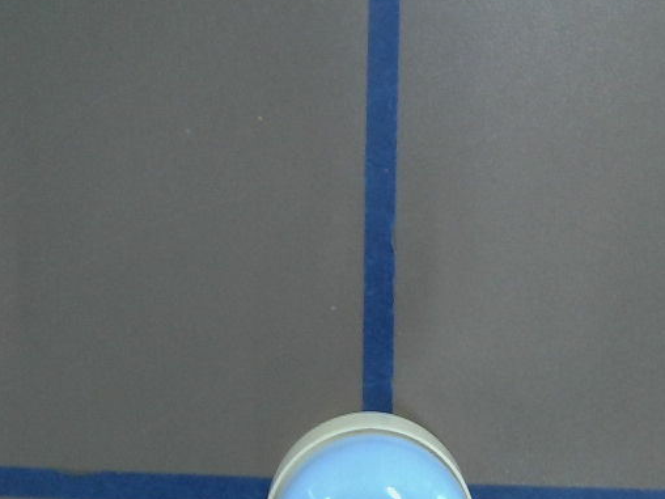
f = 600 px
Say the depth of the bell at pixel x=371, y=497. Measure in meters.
0.160 meters.
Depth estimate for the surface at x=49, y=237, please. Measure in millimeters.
Depth: 197 millimeters.
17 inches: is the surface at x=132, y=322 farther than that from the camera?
No
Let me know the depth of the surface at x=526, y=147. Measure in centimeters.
Estimated at 19.1 centimeters.
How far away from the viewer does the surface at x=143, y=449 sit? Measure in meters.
Depth: 0.195 meters.
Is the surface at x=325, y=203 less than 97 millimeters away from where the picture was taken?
No
